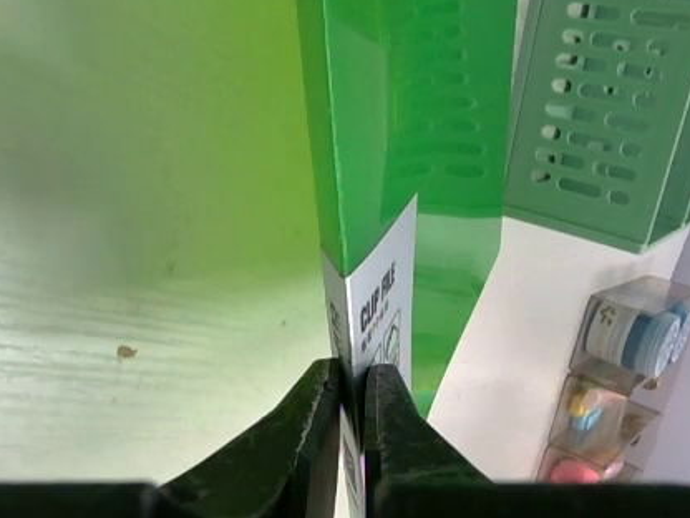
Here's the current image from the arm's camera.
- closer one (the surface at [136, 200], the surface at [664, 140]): The surface at [136, 200]
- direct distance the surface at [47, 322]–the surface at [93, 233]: 2.8 centimeters
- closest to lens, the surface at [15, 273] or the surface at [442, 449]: The surface at [442, 449]
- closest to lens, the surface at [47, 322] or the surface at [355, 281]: The surface at [355, 281]
